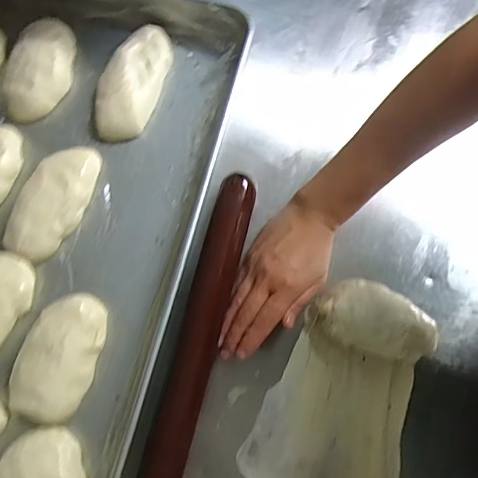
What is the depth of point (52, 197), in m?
0.453
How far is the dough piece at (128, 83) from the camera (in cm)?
49.1
